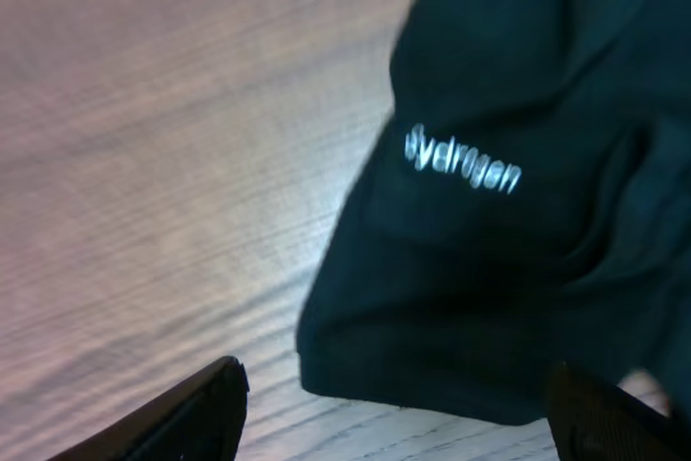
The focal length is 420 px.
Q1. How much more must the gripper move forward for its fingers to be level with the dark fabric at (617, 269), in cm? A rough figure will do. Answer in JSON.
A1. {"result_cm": 5}

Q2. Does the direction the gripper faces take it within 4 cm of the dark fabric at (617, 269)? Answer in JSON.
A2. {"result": false}

